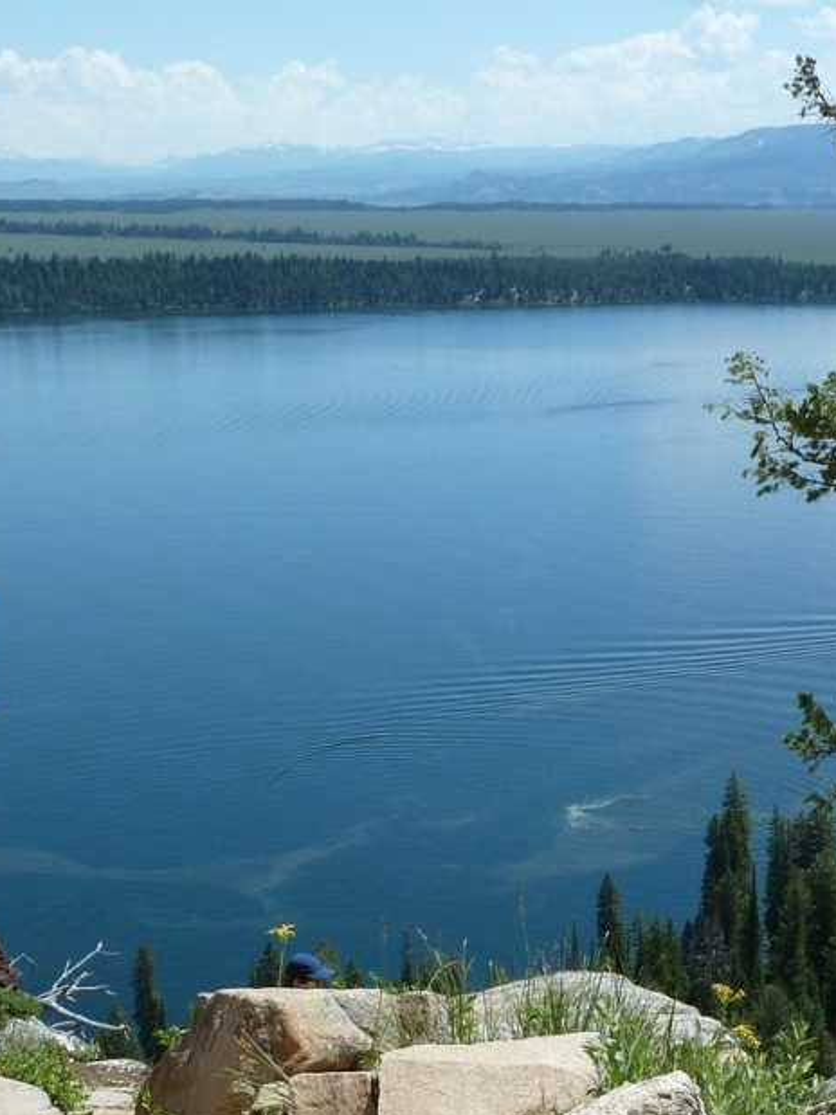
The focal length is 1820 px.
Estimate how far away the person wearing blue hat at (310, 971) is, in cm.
764.1
